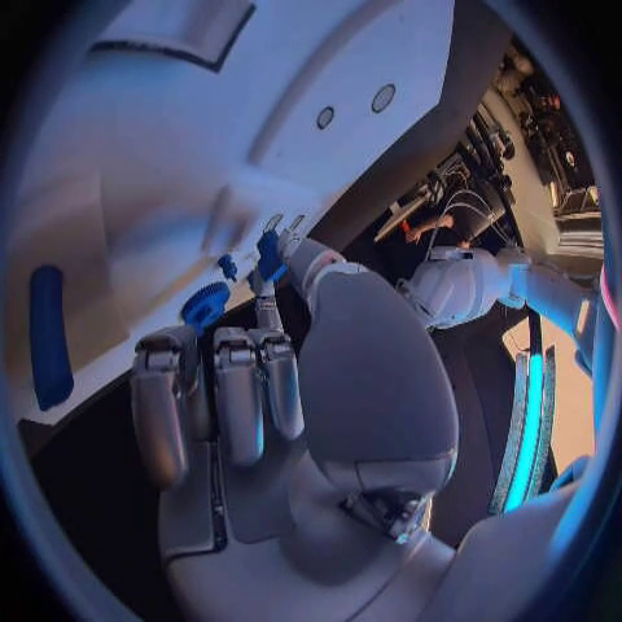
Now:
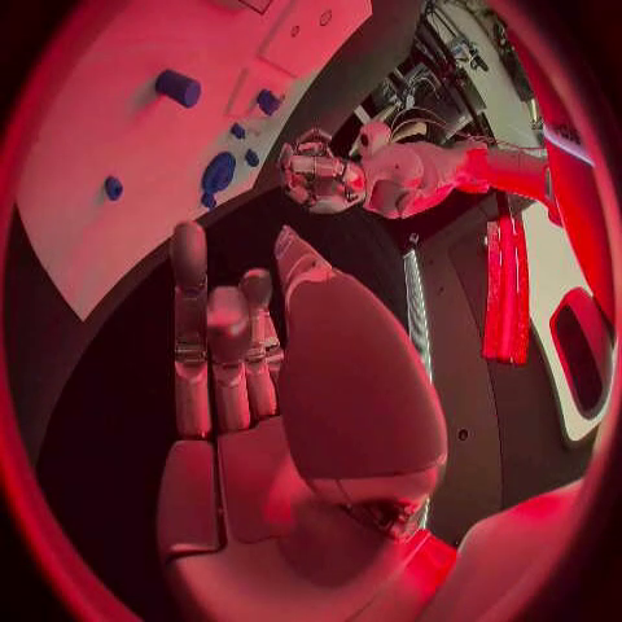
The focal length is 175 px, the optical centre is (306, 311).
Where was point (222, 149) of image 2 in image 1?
[202, 287]
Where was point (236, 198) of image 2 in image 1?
[238, 307]
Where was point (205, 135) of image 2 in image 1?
[170, 284]
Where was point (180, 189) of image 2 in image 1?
[150, 332]
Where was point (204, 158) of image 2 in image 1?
[177, 301]
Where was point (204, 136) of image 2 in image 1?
[168, 286]
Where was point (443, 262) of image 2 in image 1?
[458, 358]
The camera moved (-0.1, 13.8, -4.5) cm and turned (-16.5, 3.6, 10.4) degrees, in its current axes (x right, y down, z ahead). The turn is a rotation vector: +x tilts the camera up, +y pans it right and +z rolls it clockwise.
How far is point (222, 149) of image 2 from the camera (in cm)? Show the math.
Match in image 1: (202, 287)
Lens distortion: too large to triangulate
Estimated depth: about 19.2 cm
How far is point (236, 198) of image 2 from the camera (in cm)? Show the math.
Match in image 1: (238, 307)
Lens distortion: too large to triangulate
Estimated depth: about 36.0 cm
